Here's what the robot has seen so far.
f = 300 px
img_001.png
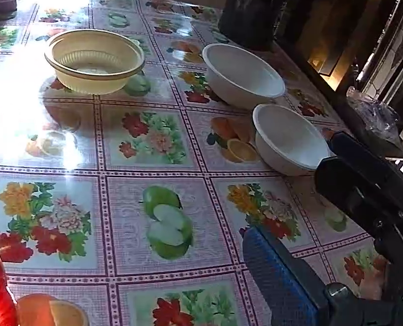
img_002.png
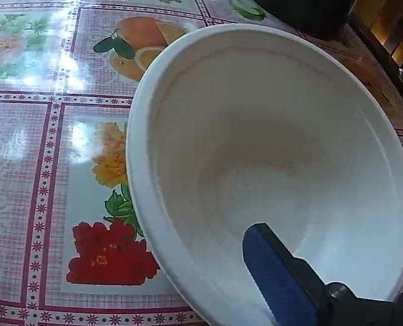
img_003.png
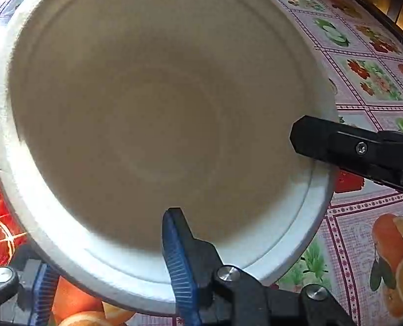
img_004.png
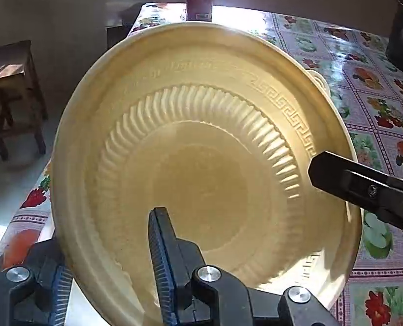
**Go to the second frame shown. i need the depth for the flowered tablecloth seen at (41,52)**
Around 18 cm.

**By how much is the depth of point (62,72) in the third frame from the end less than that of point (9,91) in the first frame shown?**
16 cm.

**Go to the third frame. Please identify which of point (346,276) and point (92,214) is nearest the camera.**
Point (92,214).

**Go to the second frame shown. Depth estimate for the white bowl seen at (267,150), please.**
Around 18 cm.

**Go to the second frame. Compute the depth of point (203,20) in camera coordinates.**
Around 26 cm.

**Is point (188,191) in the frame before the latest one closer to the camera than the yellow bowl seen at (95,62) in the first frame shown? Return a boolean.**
True

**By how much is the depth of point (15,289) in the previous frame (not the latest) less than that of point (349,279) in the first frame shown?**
26 cm.

